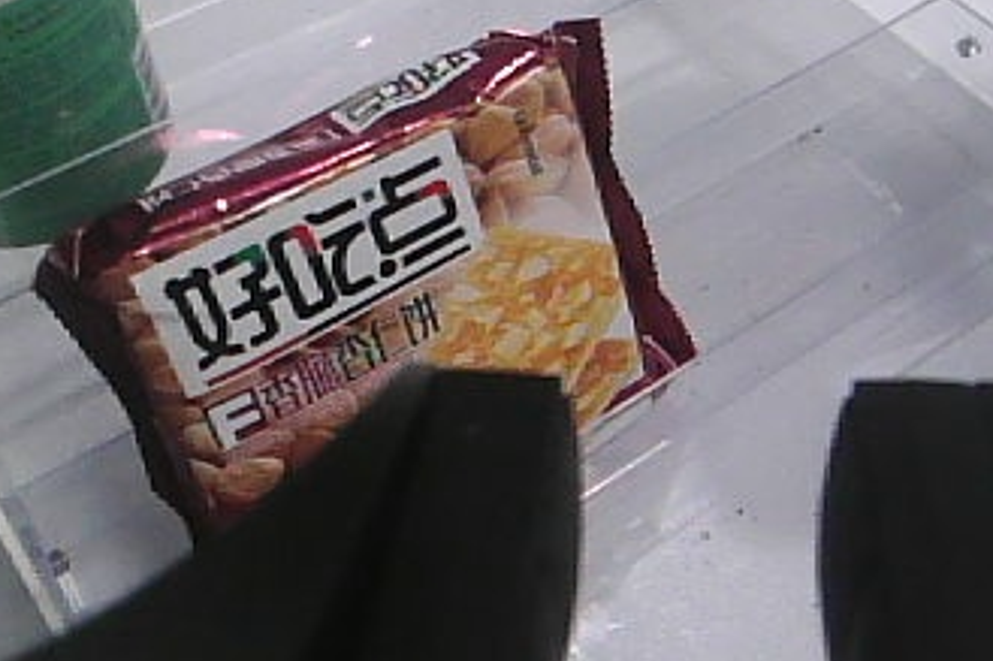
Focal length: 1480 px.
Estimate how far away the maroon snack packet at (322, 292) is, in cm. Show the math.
Real size ≈ 14.2 cm
Opposite edges: (95, 360), (631, 202)
Size in the image = √((631 - 95)² + (360 - 202)²) = 559 px
Depth = focal length · real size / size in the image = 1480 · 14.2 / 559 = 37.6 cm
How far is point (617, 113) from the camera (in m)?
0.545
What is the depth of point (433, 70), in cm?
37.6
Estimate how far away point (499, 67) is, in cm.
37.4
